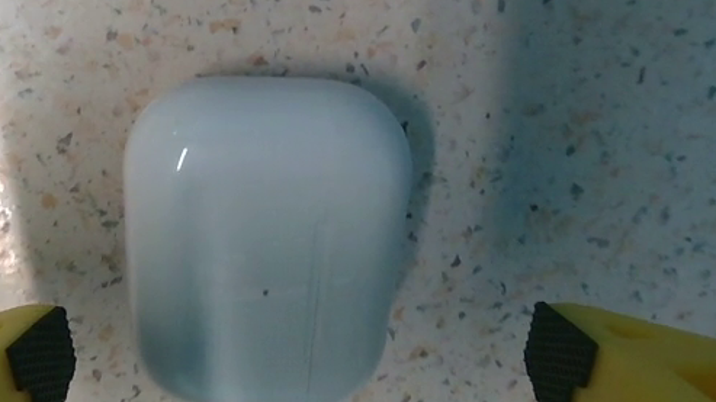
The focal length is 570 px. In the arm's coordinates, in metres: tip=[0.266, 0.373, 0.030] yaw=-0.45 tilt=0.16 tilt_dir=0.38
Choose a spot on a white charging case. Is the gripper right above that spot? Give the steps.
White charging case: pixel (266, 183)
Going straight down, the gripper lands at: (298, 331)
Offset right in the image ≈ -0.005 m
Offset up in the image ≈ 0.029 m
Image right, in the arm's axes = (cos(yaw), sin(yaw)) = (cos(-0.45), sin(-0.45)) = (0.900, -0.435)
Image up, in the arm's axes = (-sin(yaw), cos(yaw)) = (0.435, 0.900)
Move = offset right × image right + offset up × image up = -0.005 × (0.900, -0.435) + 0.029 × (0.435, 0.900) = (0.008, 0.028) m
Goal = tip + move = (0.266, 0.373) + (0.008, 0.028) = (0.274, 0.401) m
Distance to move = √(0.008² + 0.028²) = 0.029 m
Lined up (within 0.02 m)? 0.029 ≥ 0.02, so no
